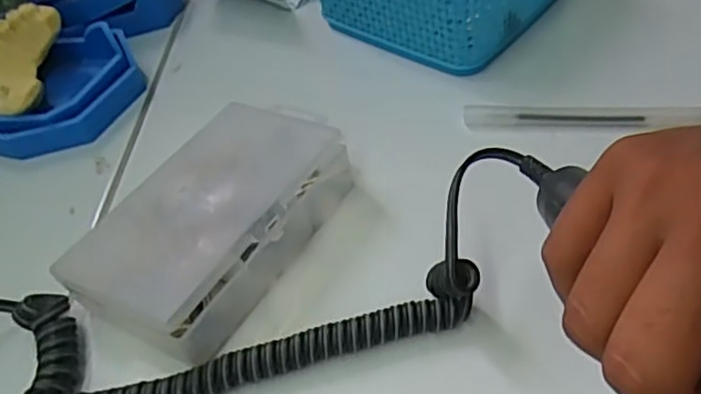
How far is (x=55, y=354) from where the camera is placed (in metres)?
0.28

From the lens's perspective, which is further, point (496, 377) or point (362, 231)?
point (362, 231)

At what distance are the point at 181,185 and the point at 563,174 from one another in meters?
0.17

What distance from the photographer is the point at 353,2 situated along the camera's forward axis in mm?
394

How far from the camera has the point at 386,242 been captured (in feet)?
1.02

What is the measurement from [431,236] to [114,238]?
0.452ft

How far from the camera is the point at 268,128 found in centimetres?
32.4

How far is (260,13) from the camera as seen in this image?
45.6 centimetres

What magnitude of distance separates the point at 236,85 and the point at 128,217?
0.14m

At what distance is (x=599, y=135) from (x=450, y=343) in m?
0.14

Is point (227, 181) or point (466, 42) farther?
point (466, 42)

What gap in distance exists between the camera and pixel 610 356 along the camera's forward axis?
15.6 centimetres

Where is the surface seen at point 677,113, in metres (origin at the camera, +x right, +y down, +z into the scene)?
(0.174, -0.044, 0.317)

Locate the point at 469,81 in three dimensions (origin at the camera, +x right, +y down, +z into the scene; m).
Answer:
(0.070, -0.068, 0.368)

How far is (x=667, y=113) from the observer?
0.32 meters

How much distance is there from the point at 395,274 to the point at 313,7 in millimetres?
228

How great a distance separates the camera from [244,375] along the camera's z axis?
26.7 cm

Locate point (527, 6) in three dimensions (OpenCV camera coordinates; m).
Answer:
(0.111, -0.120, 0.385)

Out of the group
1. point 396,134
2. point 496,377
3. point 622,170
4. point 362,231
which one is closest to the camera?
point 622,170

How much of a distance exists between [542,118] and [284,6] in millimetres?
210

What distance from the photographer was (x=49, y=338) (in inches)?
11.38

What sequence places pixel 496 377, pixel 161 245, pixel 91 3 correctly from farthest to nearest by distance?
pixel 91 3, pixel 161 245, pixel 496 377

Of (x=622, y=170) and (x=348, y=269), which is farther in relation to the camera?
(x=348, y=269)
